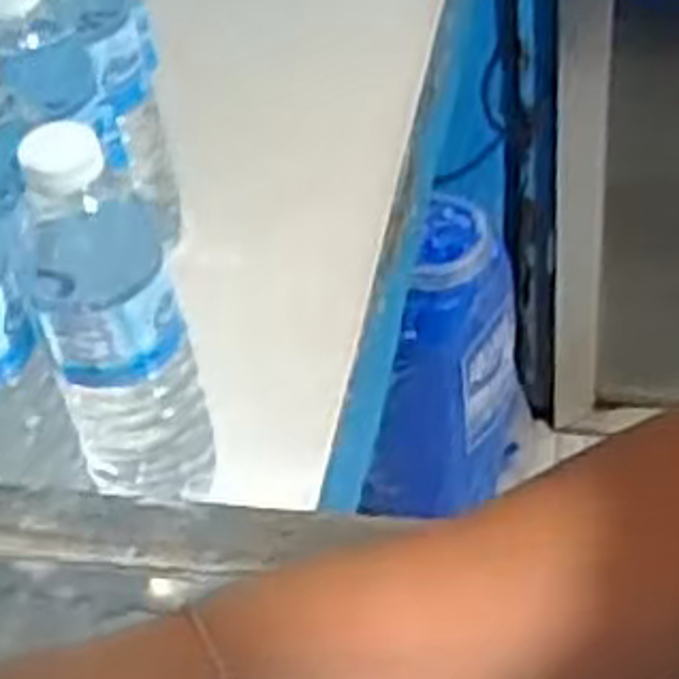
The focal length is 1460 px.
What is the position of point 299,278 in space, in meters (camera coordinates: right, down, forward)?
(-0.022, -0.033, 0.818)

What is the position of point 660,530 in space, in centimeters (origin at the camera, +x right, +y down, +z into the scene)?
(9.4, 5.6, 41.7)

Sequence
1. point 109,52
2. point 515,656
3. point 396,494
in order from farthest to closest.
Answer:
1. point 396,494
2. point 109,52
3. point 515,656

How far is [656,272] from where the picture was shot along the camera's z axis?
1923 millimetres

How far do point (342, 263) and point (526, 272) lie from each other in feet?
2.56

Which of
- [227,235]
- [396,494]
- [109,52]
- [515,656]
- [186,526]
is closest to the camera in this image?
[515,656]

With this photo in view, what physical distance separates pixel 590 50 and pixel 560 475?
1.08m

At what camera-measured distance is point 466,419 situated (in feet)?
5.10

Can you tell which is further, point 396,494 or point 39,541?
point 396,494

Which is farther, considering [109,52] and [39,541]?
[109,52]

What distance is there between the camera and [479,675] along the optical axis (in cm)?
42.7

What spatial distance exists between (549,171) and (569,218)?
71 millimetres

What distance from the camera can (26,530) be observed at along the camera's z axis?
0.65 m

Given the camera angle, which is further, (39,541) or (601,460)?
(39,541)

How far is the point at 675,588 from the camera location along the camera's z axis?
420 millimetres

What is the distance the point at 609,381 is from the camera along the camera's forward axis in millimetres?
1753

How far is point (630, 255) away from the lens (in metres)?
1.93

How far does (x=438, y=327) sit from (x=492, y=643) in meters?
1.04

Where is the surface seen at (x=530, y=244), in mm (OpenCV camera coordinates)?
(206, -101, 1575)

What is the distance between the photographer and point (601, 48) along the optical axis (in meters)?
1.46

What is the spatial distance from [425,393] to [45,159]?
972 mm

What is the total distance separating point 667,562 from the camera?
418 mm

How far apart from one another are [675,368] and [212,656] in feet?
4.91
